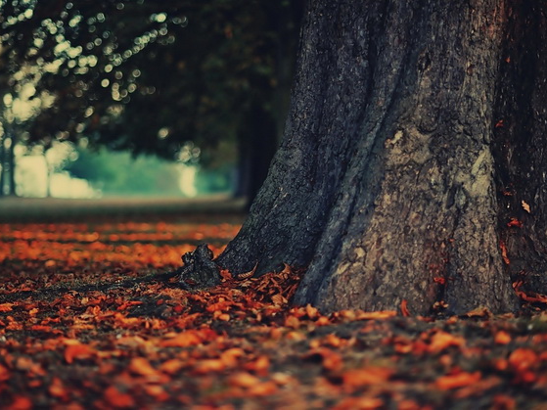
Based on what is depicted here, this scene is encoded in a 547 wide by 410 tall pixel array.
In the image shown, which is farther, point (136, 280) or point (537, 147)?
point (136, 280)

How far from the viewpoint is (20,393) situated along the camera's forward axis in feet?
9.92

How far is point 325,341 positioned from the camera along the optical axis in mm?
3578

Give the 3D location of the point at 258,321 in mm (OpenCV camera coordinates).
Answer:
(-100, 795, 4215)

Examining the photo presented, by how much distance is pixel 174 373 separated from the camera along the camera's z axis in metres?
3.18

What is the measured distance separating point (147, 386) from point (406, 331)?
5.32 ft

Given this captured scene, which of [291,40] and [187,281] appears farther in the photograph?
[291,40]

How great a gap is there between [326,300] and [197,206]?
86.1 feet

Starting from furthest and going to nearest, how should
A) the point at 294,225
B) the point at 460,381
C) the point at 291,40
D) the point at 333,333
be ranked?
the point at 291,40
the point at 294,225
the point at 333,333
the point at 460,381

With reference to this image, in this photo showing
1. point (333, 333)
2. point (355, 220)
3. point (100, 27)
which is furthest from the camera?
point (100, 27)

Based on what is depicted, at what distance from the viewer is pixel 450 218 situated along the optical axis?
4.50m

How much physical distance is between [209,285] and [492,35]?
304 centimetres

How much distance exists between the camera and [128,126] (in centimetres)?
2213

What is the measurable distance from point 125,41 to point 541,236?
1105 centimetres

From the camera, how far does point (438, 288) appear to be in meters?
4.42

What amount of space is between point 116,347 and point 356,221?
6.12ft

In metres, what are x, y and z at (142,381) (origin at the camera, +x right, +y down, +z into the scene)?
(-0.65, 0.88, 3.08)

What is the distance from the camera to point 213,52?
16.0 m

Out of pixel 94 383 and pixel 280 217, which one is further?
pixel 280 217

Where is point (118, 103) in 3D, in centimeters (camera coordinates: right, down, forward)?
(-434, -286, 1735)

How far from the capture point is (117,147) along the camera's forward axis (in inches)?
1022

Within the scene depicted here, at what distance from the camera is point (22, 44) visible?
1079cm

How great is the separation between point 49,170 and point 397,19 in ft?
212
